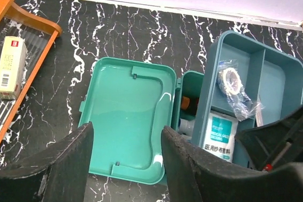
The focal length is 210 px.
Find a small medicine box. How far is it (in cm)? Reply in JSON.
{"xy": [10, 65], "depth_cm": 39.0}
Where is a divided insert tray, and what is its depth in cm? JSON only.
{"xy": [268, 76], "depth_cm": 32.3}
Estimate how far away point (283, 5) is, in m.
0.623
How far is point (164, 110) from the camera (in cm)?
37.9
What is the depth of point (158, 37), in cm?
55.3
